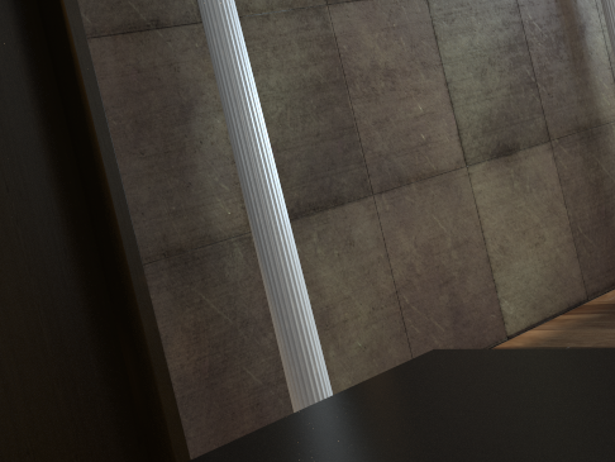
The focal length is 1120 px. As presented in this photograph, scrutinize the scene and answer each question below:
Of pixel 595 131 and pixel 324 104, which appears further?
pixel 595 131

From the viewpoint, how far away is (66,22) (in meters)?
4.83

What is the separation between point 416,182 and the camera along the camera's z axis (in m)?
5.96

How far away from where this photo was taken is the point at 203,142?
17.0 feet

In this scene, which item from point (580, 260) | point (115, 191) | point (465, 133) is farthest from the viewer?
point (580, 260)

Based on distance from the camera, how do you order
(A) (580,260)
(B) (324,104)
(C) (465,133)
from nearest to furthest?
1. (B) (324,104)
2. (C) (465,133)
3. (A) (580,260)

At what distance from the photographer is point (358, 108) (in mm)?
5756

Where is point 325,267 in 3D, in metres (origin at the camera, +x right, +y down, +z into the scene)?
(0.09, 0.18, 5.55)

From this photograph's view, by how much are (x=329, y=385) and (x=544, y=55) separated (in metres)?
2.70

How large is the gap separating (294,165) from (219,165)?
426mm

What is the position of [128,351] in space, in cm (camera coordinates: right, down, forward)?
(-78, 52, 508)

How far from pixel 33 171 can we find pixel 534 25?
3.23 m

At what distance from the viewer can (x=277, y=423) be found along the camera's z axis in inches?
108

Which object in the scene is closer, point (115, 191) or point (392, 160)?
point (115, 191)

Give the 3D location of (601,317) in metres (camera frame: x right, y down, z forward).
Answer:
(1.65, 0.49, 6.26)

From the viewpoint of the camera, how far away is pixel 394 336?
5.78 metres

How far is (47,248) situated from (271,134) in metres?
1.17

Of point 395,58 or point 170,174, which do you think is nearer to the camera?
point 170,174

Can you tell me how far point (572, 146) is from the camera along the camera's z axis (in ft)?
22.2

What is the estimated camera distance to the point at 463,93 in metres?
6.24

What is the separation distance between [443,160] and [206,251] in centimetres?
160

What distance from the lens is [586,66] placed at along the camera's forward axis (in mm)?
6928

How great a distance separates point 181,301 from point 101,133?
817 millimetres
